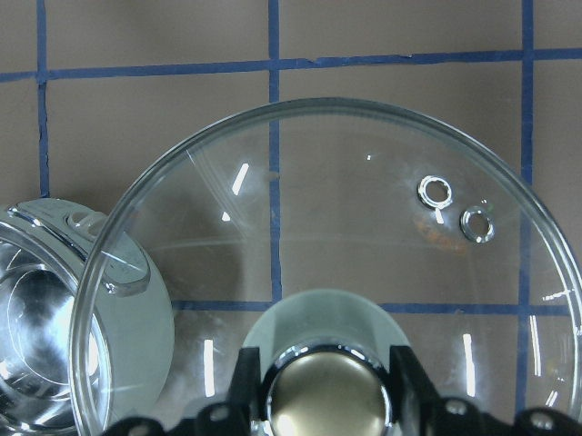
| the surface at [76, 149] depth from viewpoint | 0.434 m |
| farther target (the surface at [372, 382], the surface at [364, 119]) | The surface at [364, 119] |
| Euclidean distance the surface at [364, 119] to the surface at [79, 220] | 0.256 m |
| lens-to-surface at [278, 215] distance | 0.414 m |
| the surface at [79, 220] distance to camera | 0.344 m |
